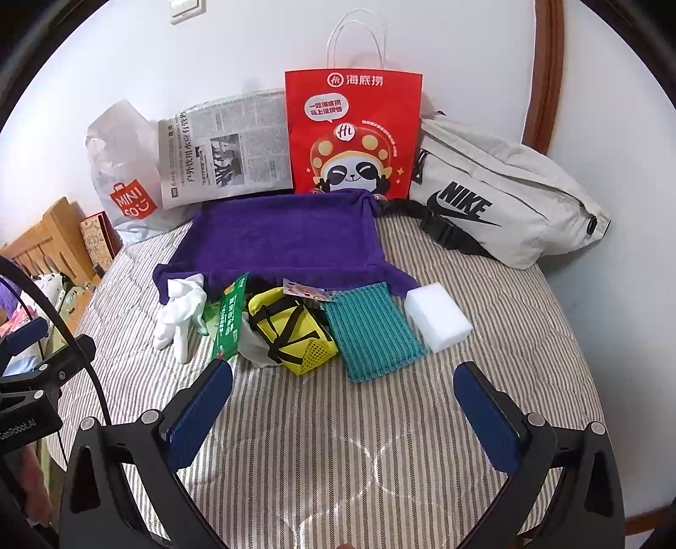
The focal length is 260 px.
> To narrow the gap between the white sponge block near 440,317 and the green packet near 230,321 by nudging only the green packet near 230,321, which side of the green packet near 230,321 do you touch, left or right, in the camera's view?
Left.
> Should I tell a person facing the camera to turn to their right from the green packet near 230,321 to find the white sponge block near 440,317?
No.
